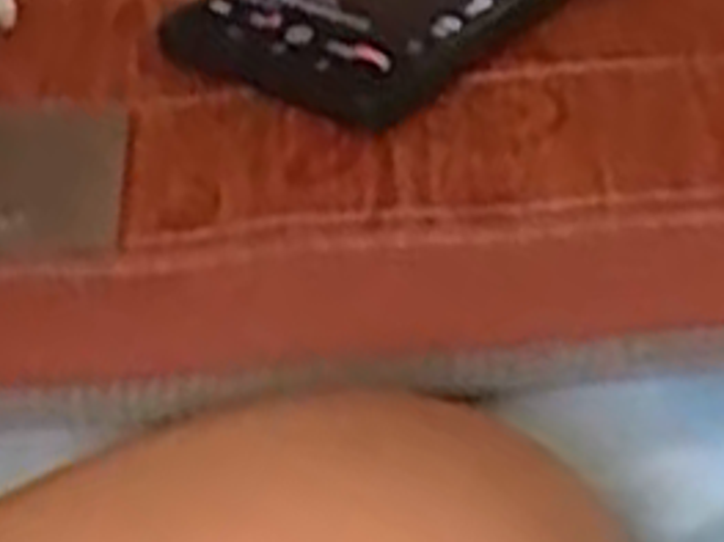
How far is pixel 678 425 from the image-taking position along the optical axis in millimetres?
409

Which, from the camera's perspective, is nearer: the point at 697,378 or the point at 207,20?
the point at 697,378

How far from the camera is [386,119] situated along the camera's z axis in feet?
1.609

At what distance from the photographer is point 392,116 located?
0.490 meters

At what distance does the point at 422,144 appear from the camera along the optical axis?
481mm

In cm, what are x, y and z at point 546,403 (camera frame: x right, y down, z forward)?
(3.9, 2.8, 41.2)

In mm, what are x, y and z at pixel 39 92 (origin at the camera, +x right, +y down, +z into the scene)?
(-86, -48, 523)

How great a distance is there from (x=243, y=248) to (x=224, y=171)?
37mm

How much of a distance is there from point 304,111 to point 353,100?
0.045ft

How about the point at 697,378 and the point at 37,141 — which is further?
the point at 37,141

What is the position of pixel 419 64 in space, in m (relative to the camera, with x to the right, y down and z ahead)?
(0.015, -0.052, 0.497)

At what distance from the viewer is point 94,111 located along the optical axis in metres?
0.508

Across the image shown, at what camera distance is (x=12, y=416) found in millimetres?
418

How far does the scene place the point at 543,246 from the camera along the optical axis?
44.1cm

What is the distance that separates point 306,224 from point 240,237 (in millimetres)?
16

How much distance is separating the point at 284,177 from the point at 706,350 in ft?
0.392

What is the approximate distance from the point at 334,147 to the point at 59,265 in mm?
76

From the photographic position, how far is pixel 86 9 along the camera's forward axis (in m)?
0.560

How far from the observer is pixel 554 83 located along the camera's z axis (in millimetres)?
507

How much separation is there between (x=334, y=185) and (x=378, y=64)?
4.3cm
